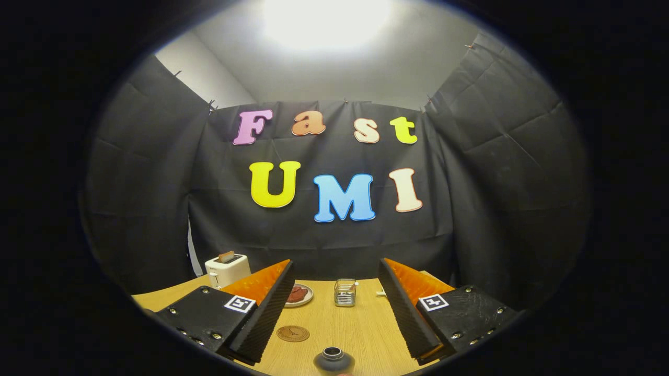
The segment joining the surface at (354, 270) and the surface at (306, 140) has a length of 97.6 centimeters.
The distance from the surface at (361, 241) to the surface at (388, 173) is 48.1 centimeters.
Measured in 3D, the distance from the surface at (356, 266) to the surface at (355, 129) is 98.5 centimeters.
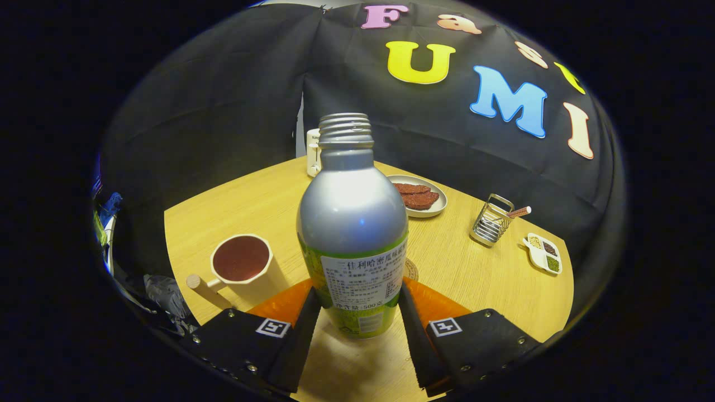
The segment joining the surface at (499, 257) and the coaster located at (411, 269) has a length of 22.0 centimeters.
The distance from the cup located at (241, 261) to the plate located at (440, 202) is 46.0 centimeters.
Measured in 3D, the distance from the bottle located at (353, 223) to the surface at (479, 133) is 74.3 centimeters.
